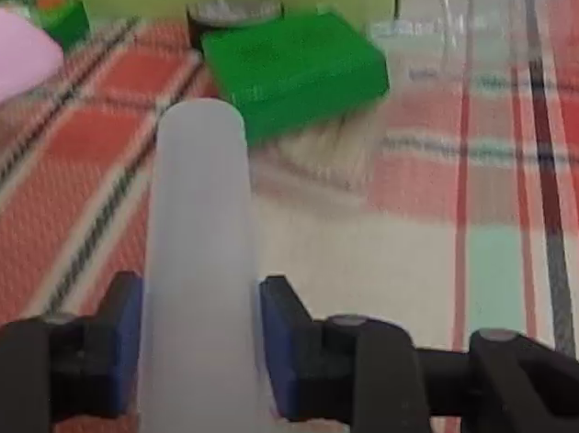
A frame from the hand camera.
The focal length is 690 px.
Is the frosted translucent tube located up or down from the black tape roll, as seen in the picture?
Down
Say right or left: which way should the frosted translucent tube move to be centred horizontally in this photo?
Right
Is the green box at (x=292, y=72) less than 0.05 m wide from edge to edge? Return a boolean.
False
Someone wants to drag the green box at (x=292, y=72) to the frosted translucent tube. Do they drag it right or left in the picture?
Left
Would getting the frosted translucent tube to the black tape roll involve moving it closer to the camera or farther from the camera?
Farther
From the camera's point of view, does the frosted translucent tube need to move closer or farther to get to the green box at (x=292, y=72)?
Farther
